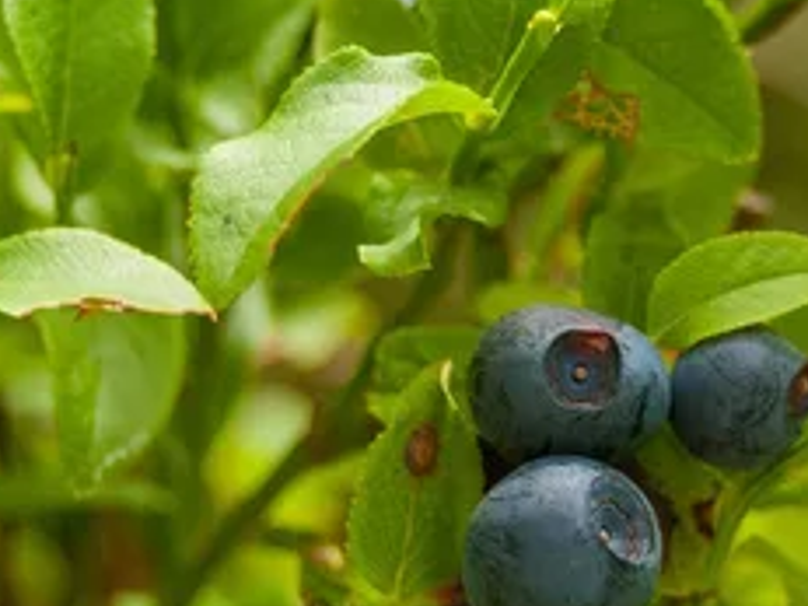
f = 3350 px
Operator: depth from camera for the blueberry at <568, 383>
Robot: ~138 millimeters.
Operator: How far is the blue berry cluster at <592, 425> to the blueberry at <568, 383>?
Robot: ~2 millimeters.
Operator: Estimate how far the ripe blueberry at <561, 548> lies from the spot at <771, 253> in the physical scene.
Robot: ~16 millimeters.
Operator: What is the distance between the camera and the blue berry cluster at <592, 425>?
Robot: ~138 millimeters.
Operator: So how far away from us is the ripe blueberry at <561, 548> in this picture?
Robot: ~133 millimeters.
Operator: how far is it the spot at <323, 110> to the spot at <554, 397>
Robot: ~15 millimeters.
